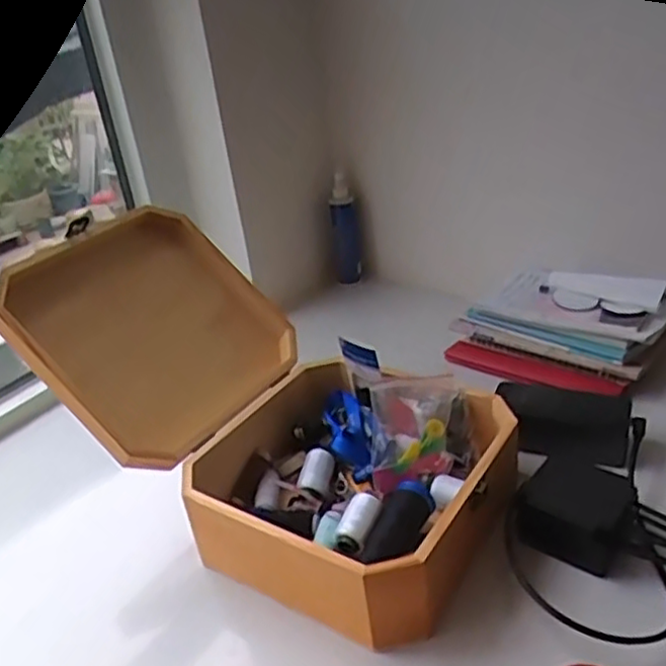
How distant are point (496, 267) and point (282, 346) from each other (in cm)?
33.4

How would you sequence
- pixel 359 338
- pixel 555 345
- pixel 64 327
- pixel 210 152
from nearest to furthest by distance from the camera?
pixel 64 327 → pixel 555 345 → pixel 210 152 → pixel 359 338

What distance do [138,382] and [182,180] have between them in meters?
0.35

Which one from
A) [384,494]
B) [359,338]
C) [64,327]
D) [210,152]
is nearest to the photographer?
[384,494]

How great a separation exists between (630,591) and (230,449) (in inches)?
14.46

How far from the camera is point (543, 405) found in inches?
27.08

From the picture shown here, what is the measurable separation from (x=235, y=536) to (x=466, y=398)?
24.9cm

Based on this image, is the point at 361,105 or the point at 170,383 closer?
the point at 170,383

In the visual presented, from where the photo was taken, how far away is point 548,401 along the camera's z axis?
69.0 centimetres

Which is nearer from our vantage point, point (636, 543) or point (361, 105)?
point (636, 543)

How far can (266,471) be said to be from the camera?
27.20 inches

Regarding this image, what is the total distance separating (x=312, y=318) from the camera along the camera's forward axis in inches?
48.62

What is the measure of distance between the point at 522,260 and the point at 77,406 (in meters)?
0.59

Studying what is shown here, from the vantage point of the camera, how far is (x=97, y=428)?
2.005 feet

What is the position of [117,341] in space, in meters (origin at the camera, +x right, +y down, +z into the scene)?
(-0.229, 0.009, 0.734)

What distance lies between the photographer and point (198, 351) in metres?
0.75

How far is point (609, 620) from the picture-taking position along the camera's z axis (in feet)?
1.85

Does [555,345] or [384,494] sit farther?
[555,345]

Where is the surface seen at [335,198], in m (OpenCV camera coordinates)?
(0.004, -0.202, 1.039)

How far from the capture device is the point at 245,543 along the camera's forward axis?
1.803 ft

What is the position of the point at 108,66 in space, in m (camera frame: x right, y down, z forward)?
(-0.281, -0.335, 0.867)

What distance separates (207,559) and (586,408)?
0.39m

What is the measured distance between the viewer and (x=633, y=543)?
1.817ft
